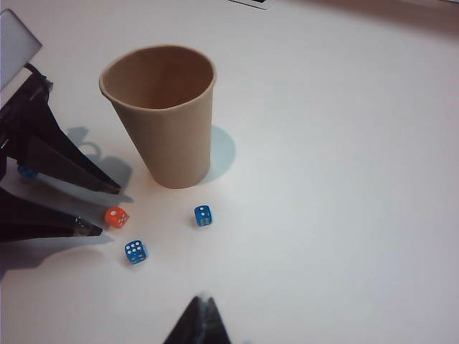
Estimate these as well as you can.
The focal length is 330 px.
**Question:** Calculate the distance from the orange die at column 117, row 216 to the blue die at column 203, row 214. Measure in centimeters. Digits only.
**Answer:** 6.6

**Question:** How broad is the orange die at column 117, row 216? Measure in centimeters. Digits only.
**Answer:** 1.7

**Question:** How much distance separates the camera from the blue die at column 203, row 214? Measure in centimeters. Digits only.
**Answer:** 24.3

